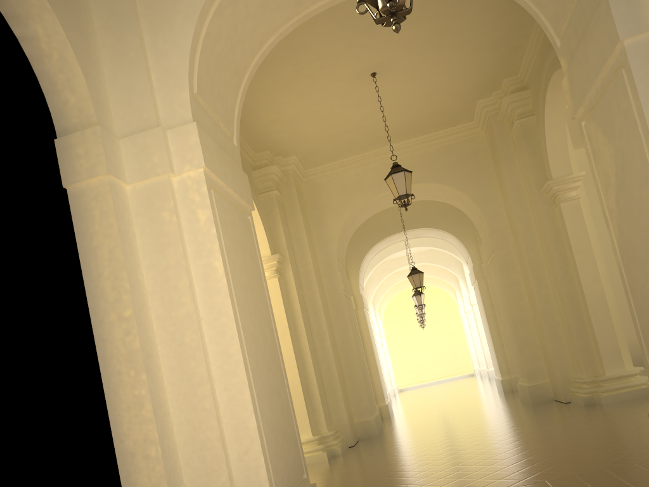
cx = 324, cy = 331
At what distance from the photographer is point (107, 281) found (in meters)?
4.65

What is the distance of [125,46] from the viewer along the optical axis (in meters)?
5.07

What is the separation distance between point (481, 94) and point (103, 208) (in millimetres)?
9418

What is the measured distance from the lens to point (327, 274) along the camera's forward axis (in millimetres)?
13413

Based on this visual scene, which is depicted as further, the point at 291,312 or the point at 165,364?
the point at 291,312

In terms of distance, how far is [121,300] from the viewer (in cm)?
462

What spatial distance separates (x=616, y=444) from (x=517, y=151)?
714 cm

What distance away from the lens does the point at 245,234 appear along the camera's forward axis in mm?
5868

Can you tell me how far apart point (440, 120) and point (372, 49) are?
12.3ft

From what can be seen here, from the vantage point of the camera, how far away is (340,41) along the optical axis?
8663mm

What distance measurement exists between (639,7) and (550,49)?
17.1 feet

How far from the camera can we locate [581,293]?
1051 centimetres

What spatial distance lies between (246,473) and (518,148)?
9.67 metres

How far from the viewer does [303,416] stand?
11184mm

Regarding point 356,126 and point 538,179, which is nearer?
point 538,179

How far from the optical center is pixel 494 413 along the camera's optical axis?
1229 centimetres

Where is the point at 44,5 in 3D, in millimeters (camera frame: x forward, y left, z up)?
(4424, 2235, 2603)

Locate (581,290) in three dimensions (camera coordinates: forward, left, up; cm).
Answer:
(1046, -484, 79)

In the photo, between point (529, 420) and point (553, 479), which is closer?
point (553, 479)

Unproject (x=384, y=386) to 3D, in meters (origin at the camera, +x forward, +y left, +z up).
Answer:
(18.40, -1.99, -1.80)

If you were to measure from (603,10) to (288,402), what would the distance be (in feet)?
14.9

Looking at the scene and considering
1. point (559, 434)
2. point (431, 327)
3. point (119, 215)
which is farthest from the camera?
point (431, 327)

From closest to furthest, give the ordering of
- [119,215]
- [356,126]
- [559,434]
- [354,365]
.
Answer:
[119,215], [559,434], [356,126], [354,365]
